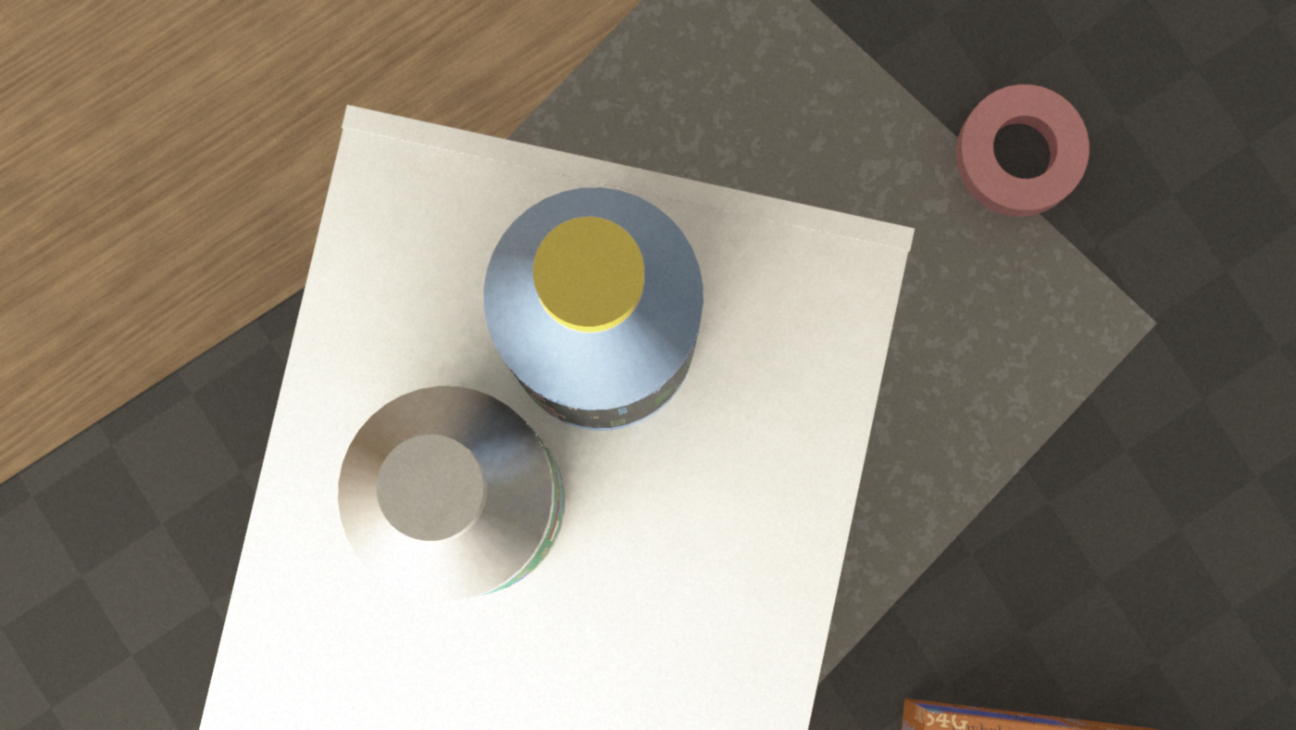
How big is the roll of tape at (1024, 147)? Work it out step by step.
Actual size ≈ 6.7 cm
Edges: (974, 198), (1069, 103)
Apparent size = √((1069 - 974)² + (198 - 103)²) = 134 px
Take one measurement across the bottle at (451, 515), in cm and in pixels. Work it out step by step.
Actual size ≈ 6.4 cm
Edges: (451, 386), (451, 600)
Apparent size = 600 - 386 = 214 px
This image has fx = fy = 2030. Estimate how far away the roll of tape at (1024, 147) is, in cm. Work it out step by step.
Distance from the camera = focal length × actual size / apparent size = 2030 × 6.7 / 134 = 101.5 cm
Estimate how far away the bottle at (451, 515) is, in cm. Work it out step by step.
Distance from the camera = focal length × actual size / apparent size = 2030 × 6.4 / 214 = 60.7 cm
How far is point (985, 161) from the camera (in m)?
1.004
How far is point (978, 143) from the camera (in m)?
1.005
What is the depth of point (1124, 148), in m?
1.024
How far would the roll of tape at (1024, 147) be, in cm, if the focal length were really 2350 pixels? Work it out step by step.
Distance from the camera = focal length × actual size / apparent size = 2350 × 6.7 / 134 = 117.5 cm
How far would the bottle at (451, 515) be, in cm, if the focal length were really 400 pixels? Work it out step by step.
Distance from the camera = focal length × actual size / apparent size = 400 × 6.4 / 214 = 12.0 cm
